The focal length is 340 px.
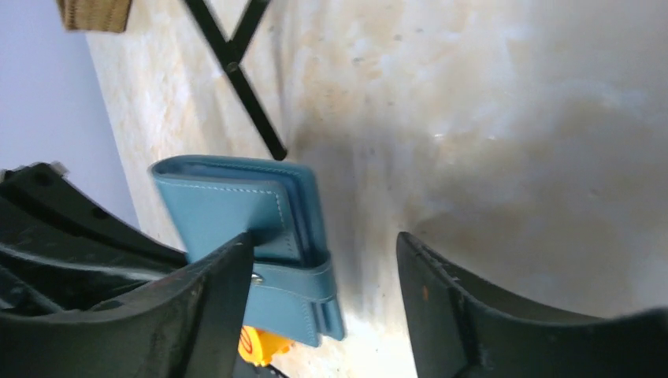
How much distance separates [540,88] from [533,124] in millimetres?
10

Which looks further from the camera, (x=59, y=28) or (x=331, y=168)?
(x=59, y=28)

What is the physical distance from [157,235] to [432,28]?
62.7cm

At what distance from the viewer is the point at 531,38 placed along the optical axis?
0.10 meters

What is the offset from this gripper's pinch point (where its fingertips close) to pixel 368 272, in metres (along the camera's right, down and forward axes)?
(0.022, 0.023, 0.032)

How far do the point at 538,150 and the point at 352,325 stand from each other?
0.481 ft

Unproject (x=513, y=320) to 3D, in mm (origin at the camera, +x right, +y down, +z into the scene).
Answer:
(31, 22, 58)

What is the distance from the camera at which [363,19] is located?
0.471 ft

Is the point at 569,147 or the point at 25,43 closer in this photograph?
the point at 569,147

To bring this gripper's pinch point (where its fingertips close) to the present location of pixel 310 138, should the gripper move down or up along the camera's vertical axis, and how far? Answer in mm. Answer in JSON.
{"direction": "up", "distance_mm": 50}

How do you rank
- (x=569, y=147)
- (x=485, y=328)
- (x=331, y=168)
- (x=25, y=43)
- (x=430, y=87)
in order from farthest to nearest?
(x=25, y=43) → (x=331, y=168) → (x=430, y=87) → (x=569, y=147) → (x=485, y=328)

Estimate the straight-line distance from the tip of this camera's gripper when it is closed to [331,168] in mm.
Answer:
48

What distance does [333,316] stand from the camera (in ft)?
0.55

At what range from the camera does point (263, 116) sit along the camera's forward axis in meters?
0.19

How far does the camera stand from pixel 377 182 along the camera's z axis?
0.527ft

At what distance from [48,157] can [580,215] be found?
896mm

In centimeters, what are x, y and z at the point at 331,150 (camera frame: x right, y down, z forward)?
(-0.2, -2.1, 18.1)

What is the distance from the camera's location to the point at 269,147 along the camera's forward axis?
0.20 metres

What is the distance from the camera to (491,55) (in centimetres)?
10.9

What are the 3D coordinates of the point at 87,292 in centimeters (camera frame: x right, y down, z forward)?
(-14.0, 5.7, 19.1)

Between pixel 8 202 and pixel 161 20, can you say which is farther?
pixel 161 20

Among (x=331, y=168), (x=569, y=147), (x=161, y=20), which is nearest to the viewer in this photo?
(x=569, y=147)

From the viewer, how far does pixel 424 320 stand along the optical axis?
107 mm

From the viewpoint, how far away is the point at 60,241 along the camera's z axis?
0.567 feet

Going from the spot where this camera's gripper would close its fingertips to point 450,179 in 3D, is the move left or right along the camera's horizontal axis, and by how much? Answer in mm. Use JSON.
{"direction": "right", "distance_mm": 49}

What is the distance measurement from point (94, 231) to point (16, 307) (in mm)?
51

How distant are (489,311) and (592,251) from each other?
2.20 inches
